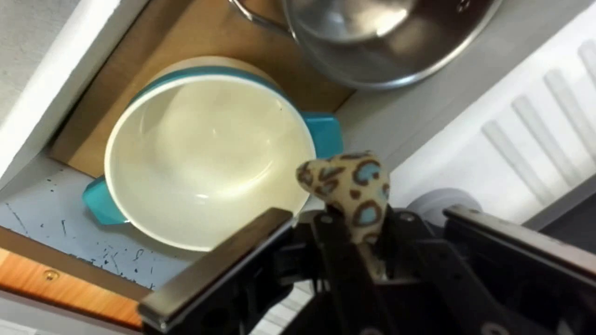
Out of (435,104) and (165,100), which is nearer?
(435,104)

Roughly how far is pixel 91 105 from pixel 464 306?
0.239m

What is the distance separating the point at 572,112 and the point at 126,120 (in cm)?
23.1

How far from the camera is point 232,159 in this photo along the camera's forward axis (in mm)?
254

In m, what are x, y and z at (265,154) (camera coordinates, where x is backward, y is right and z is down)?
(-0.250, -0.023, -0.010)

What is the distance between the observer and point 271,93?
0.581ft

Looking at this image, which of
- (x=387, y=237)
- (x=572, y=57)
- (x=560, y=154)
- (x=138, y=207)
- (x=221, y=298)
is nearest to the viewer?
(x=221, y=298)

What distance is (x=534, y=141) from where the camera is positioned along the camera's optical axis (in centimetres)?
18.2

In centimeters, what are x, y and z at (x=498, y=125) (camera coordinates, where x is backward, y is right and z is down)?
(-17.5, 10.3, -2.2)

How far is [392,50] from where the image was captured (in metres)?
0.211

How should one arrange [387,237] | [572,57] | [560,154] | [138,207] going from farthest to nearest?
1. [138,207]
2. [560,154]
3. [572,57]
4. [387,237]

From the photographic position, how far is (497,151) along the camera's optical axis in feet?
0.604

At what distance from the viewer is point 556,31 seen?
16.3 cm

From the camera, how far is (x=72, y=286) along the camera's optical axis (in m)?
0.198

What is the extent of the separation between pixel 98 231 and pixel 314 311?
19.5 cm

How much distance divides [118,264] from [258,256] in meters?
0.155

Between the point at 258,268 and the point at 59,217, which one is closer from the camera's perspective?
the point at 258,268

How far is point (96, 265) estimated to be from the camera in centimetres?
20.8

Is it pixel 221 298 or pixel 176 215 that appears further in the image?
pixel 176 215

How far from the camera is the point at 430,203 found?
191mm

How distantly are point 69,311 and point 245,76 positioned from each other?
0.564 feet

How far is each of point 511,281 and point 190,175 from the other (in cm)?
20.9

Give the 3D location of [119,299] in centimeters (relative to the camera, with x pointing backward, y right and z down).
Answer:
(-20.9, -10.8, 8.1)
